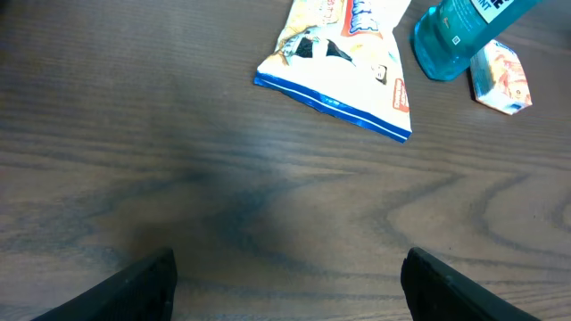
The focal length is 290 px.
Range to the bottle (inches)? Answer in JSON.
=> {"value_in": 10.1}
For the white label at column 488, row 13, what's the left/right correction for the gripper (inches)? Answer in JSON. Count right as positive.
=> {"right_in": 6.6}
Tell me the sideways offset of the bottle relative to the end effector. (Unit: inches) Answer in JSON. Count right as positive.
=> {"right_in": 6.1}
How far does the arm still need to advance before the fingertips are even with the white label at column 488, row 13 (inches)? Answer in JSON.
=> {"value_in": 7.8}
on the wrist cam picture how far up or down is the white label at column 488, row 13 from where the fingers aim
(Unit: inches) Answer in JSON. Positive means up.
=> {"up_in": 3.0}
